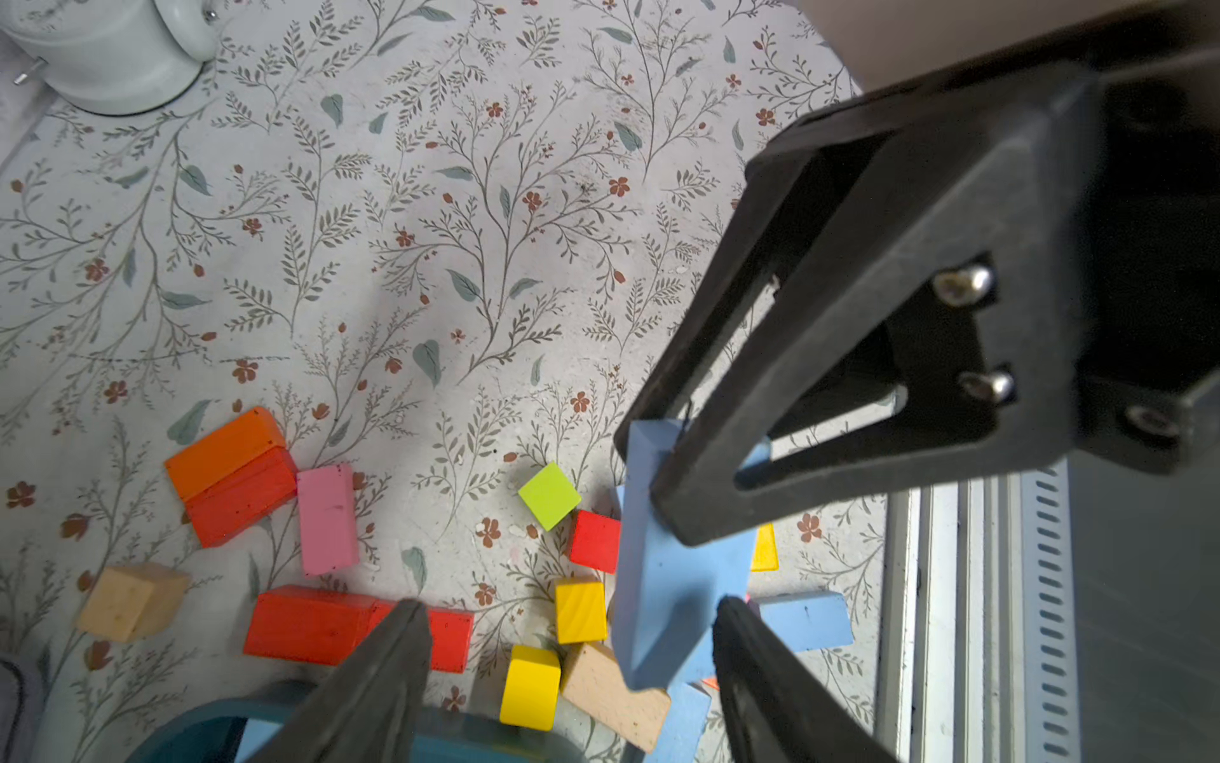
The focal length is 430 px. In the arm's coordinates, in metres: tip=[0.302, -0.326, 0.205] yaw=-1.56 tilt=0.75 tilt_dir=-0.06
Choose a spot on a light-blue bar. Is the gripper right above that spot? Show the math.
Light-blue bar: at (667, 582)
Where the gripper would land: (559, 546)
Offset right in the picture ≈ 0.018 m
Offset up in the picture ≈ 0.008 m, ignoring height (the point only appears below the landing spot because of the viewpoint)
Picture right, in the arm's axes = (cos(yaw), sin(yaw)) = (cos(-1.56), sin(-1.56)) = (0.011, -1.000)
Picture up, in the arm's axes = (-sin(yaw), cos(yaw)) = (1.000, 0.011)
Move = offset right * picture right + offset up * picture up = 0.018 * (0.011, -1.000) + 0.008 * (1.000, 0.011) = (0.008, -0.018) m
New position = tip + move = (0.302, -0.326) + (0.008, -0.018) = (0.310, -0.344) m
Distance to move = sqrt(0.008^2 + (-0.018)^2) = 0.01970 m
Lined up (within 0.02 m)? 0.01970 < 0.02, so yes
